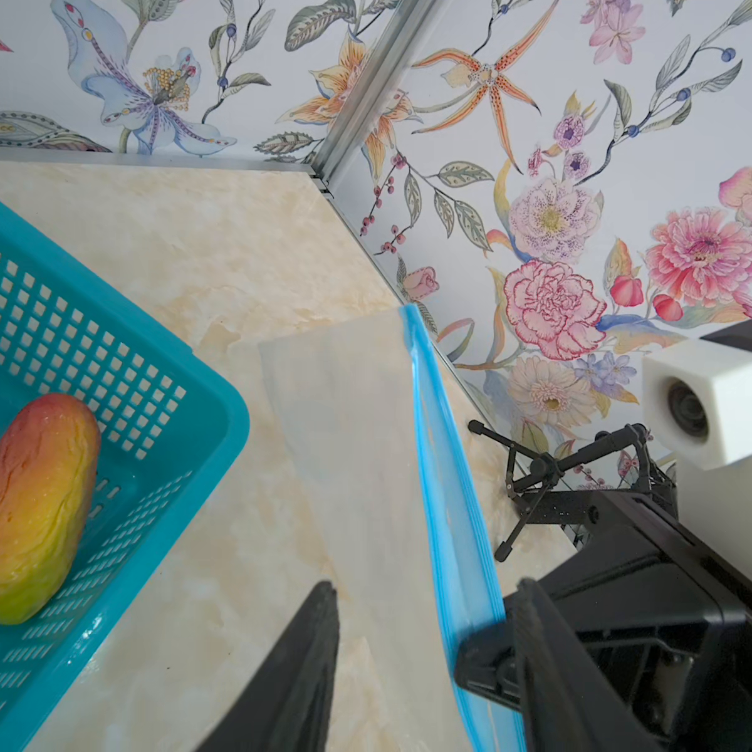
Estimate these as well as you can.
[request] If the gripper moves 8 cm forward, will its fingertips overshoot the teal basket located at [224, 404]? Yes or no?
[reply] no
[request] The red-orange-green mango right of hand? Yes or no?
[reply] no
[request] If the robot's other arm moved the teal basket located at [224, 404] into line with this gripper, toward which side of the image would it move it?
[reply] right
